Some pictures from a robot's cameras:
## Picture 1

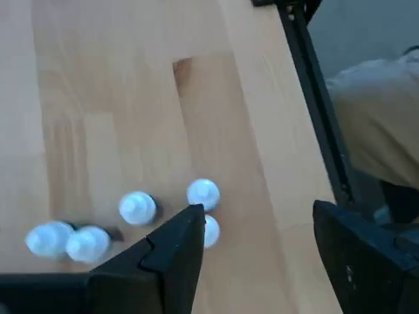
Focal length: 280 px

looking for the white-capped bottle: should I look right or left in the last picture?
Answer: left
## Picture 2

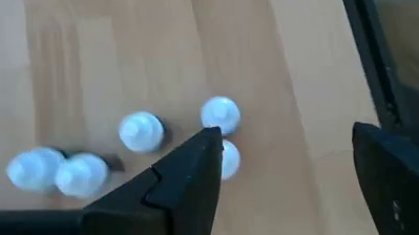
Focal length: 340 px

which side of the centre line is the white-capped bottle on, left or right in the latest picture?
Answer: left
